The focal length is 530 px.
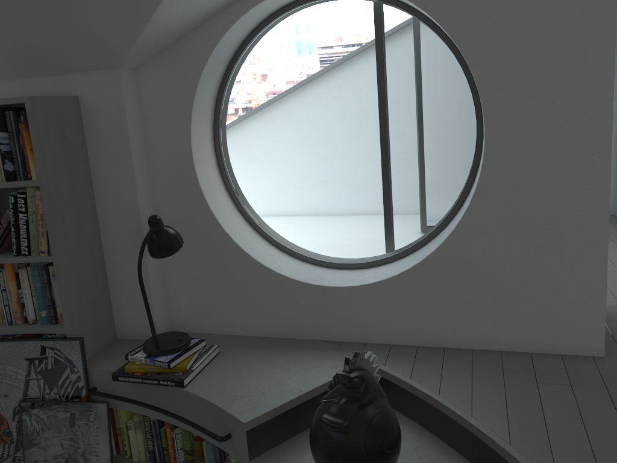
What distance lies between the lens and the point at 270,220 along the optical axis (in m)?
23.1

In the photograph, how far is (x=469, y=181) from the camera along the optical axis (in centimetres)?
269

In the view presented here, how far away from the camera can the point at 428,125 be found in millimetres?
47938

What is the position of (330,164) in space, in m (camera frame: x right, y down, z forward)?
(0.95, -2.18, 23.07)

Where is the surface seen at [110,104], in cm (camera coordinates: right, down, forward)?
(-102, -57, 275)

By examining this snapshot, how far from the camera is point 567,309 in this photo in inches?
95.6

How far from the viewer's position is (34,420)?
8.93ft

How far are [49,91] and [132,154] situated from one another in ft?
1.86

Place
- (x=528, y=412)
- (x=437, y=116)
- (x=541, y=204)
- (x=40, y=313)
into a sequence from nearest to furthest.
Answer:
(x=528, y=412) → (x=541, y=204) → (x=40, y=313) → (x=437, y=116)

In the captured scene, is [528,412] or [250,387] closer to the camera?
[528,412]

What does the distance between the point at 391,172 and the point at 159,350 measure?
37.8 m

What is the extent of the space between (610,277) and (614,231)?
1229mm

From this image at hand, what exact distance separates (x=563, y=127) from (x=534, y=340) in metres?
0.99

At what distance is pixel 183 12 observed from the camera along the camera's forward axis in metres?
2.41

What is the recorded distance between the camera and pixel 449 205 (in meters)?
47.9

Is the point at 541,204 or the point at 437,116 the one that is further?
the point at 437,116

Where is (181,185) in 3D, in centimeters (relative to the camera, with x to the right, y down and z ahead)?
(-69, -16, 288)

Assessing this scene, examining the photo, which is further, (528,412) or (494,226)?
(494,226)

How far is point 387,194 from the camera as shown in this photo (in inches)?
802

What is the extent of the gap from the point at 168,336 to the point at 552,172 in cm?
197

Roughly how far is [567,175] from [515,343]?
32.5 inches

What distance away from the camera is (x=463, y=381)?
2.31 m

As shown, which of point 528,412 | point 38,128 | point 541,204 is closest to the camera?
point 528,412
